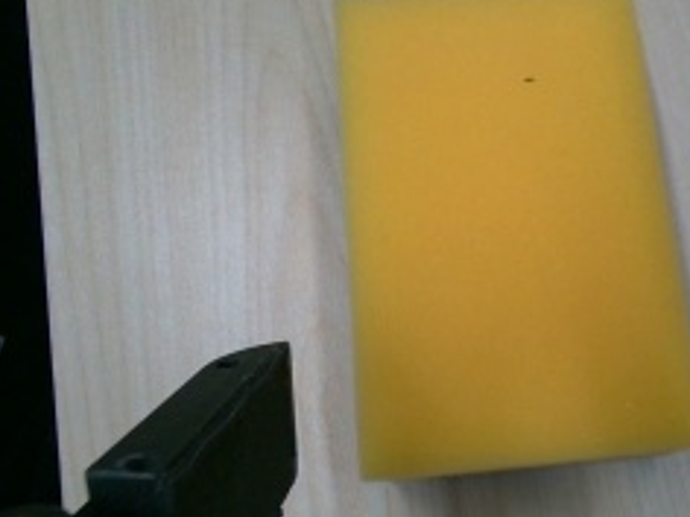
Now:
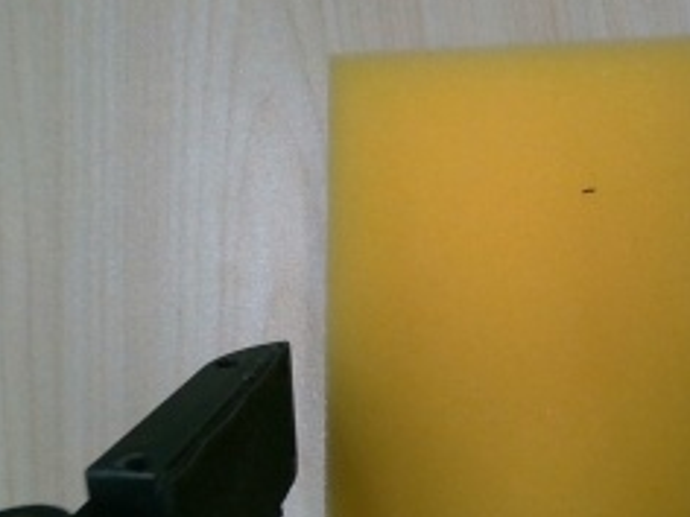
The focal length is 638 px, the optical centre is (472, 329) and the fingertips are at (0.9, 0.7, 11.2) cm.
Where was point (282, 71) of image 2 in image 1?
[285, 25]
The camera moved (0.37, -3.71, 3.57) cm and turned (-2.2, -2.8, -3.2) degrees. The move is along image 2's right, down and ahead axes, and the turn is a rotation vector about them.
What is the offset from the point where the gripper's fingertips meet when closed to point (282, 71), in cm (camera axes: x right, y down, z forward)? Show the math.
In image 1: (285, 25)
Lens distortion: small
Without the rotation = (285, 25) rotated by (2.2, 2.8, 3.2) degrees = (333, -11)
Shift in y = -11 - 71 = -82 px
Pixels from centre = -11 - 329 = -340 px
Depth = (focal length · move down - pixels from centre · move ahead) / shift = (638 · (-3.71) - (-340) · 3.57) / (-82) = (-2366.98 - (-1213.8)) / (-82) = -1153.18 / (-82) = 14.1 cm
Right of the camera = (x - centre x) · depth / focal length = (282 - 472) · 14.1 / 638 = -4.2 cm
Down from the camera = (y - centre y) · depth / focal length = (71 - 329) · 14.1 / 638 = -5.7 cm
From the fingertips = (right, down, depth) - fingertips = (-4.2, -5.7, 14.1) - (0.9, 0.7, 11.2) = (-5.1, -6.4, 2.9) cm
Would closing now pinch that exact spot? no
